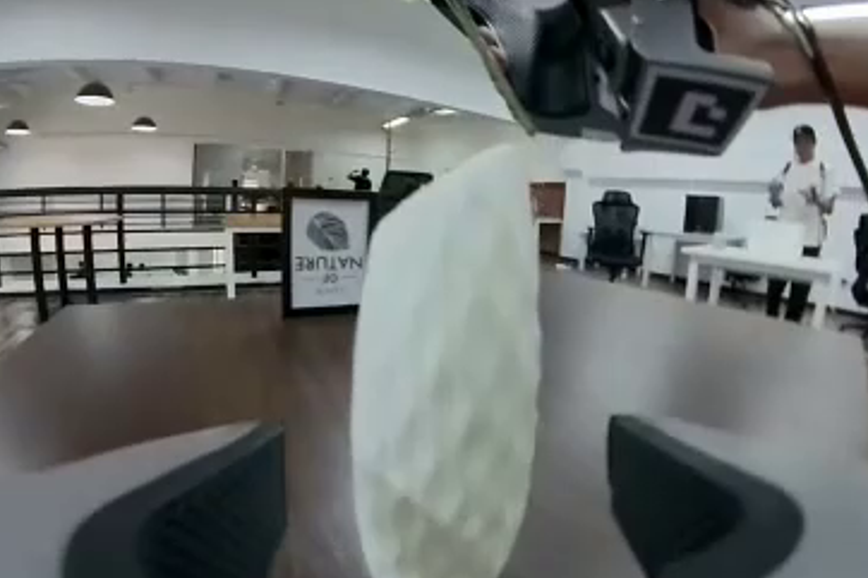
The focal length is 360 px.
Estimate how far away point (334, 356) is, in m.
0.410
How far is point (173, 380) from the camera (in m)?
0.304
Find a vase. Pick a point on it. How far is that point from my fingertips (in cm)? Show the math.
Where the fingertips would meet: pixel (472, 410), depth ≈ 11.0 cm
Vase: pixel (447, 344), depth ≈ 11.9 cm
Forward = object depth - fingertip depth = 11.9 - 11.0 = 0.9 cm
Right of the fingertips ≈ -0.8 cm
Down from the fingertips ≈ -2.0 cm
Straight-line distance = sqrt(forward^2 + right^2 + down^2) = sqrt(0.9^2 + (-0.8)^2 + (-2.0)^2) = 2.3 cm
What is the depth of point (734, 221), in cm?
383.8
